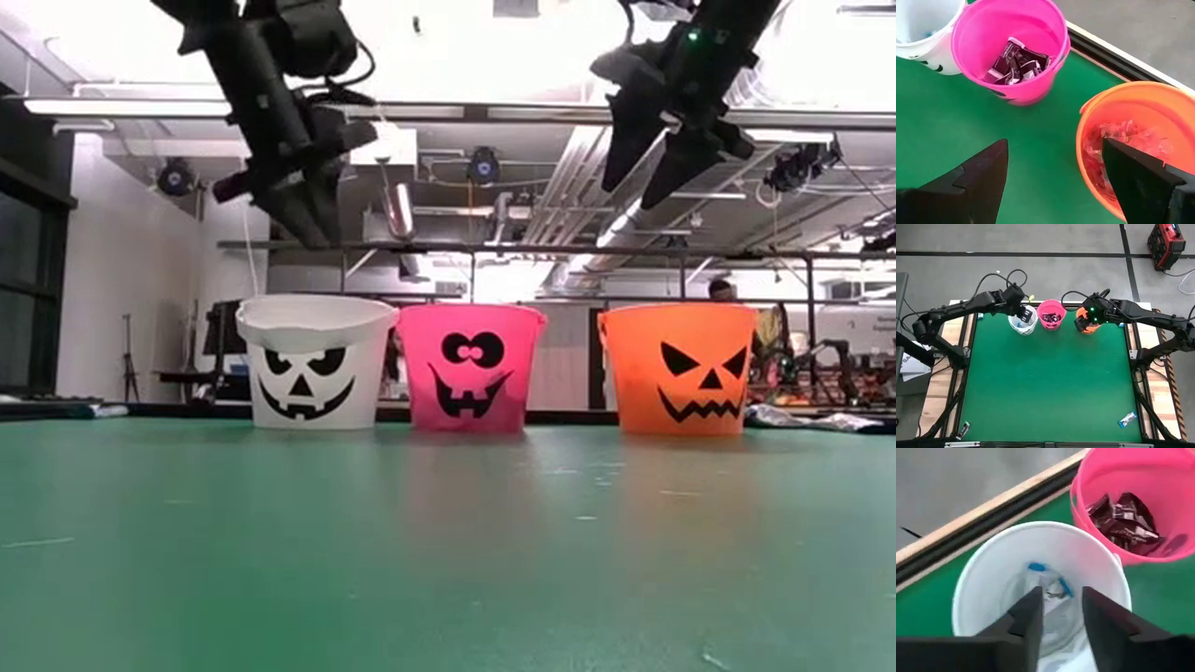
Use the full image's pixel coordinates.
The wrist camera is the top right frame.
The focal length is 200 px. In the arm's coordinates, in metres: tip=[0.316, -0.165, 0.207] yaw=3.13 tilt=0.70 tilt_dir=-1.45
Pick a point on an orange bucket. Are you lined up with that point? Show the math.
Orange bucket: pixel (1186, 124)
Spot straight below the gripper: (1062, 169)
Gap right in the image ≈ 0.145 m
Gap up in the image ≈ 0.045 m
Image right, in the arm's axes = (cos(yaw), sin(yaw)) = (cos(3.13), sin(3.13)) = (-1.000, 0.012)
Image up, in the arm's axes = (-sin(yaw), cos(yaw)) = (-0.012, -1.000)
Move = gap right × image right + gap up × image up = 0.145 × (-1.000, 0.012) + 0.045 × (-0.012, -1.000) = (-0.146, -0.043) m
Goal = tip + move = (0.316, -0.165) + (-0.146, -0.043) = (0.170, -0.208) m
Length of the move = √((-0.146)² + (-0.043)²) = 0.152 m
Lined up (within 0.02 m)? 0.152 ≥ 0.02, so no
